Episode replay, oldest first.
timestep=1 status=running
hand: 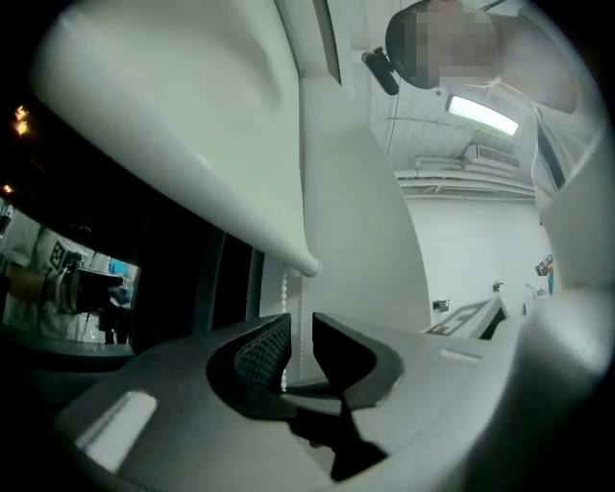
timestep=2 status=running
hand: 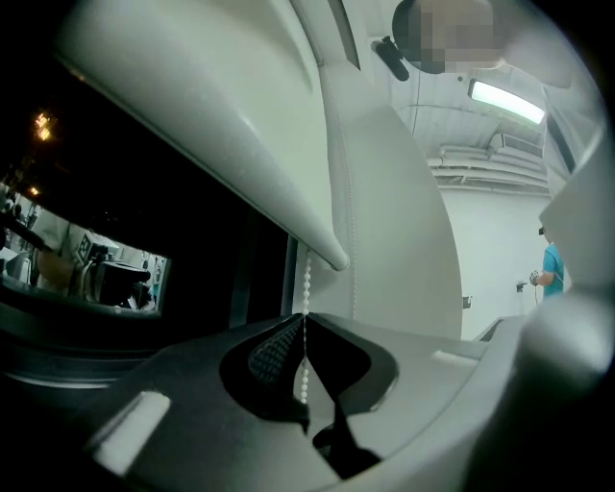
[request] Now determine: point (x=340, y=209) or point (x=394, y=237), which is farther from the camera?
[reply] point (x=340, y=209)
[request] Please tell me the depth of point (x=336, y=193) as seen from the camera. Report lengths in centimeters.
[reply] 23.2
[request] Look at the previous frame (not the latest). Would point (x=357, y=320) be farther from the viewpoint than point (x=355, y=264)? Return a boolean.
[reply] False
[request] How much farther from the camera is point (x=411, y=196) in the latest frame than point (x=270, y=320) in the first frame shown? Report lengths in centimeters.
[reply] 9.2
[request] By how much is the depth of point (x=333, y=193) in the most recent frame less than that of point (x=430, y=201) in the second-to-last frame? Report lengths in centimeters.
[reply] 157.8
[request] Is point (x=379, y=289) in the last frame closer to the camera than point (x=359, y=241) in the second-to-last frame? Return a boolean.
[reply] True
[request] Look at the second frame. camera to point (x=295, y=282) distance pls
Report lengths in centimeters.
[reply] 20.4
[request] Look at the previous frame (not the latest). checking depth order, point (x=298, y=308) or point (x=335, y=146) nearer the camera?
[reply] point (x=298, y=308)
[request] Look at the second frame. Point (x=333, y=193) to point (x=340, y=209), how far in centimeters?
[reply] 3.4
